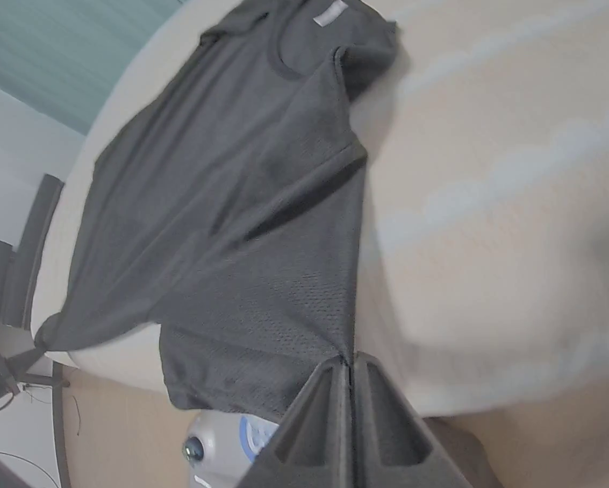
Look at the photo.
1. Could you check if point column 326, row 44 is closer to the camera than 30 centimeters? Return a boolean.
true
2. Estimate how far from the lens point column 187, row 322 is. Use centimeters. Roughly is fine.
about 17 centimeters
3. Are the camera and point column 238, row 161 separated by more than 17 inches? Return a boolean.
false
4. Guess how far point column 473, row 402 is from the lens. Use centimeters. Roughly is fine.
about 9 centimeters
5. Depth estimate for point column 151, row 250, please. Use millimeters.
about 222 millimeters
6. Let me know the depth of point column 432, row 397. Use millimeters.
about 98 millimeters
